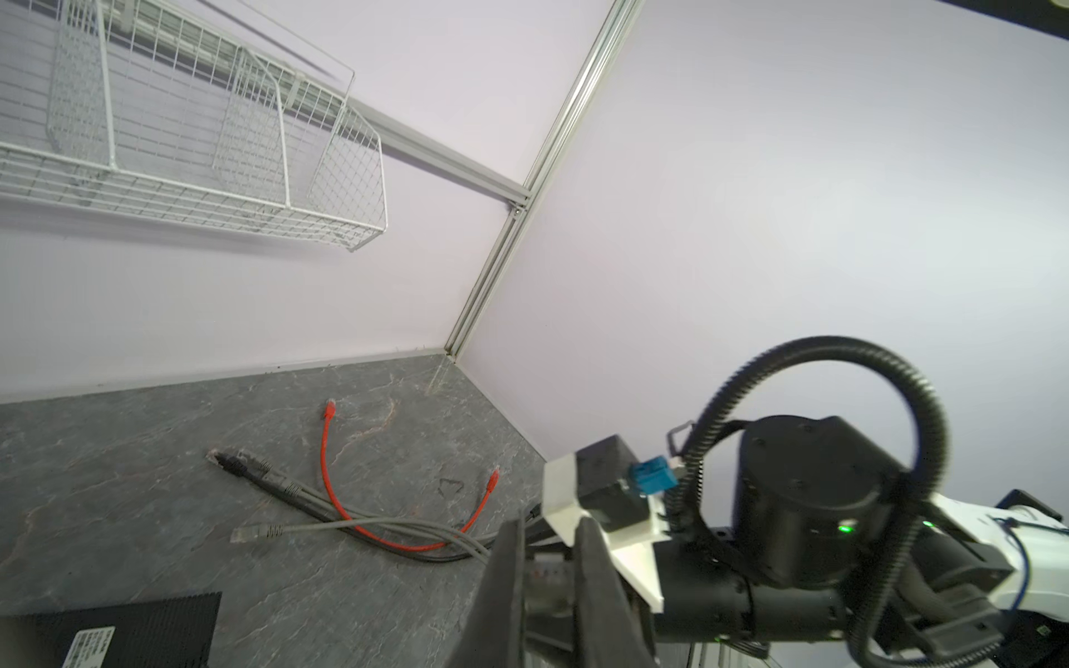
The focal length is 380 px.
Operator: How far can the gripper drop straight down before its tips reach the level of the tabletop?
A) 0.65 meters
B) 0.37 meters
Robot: B) 0.37 meters
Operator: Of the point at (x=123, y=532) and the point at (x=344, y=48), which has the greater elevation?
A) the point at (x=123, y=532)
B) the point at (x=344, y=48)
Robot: B) the point at (x=344, y=48)
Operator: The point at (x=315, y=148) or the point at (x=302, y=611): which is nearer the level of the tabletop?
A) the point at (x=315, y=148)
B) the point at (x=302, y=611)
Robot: B) the point at (x=302, y=611)
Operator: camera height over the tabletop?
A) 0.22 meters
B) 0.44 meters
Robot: B) 0.44 meters
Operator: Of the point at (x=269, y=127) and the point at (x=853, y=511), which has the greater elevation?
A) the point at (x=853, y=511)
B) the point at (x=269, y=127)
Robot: A) the point at (x=853, y=511)
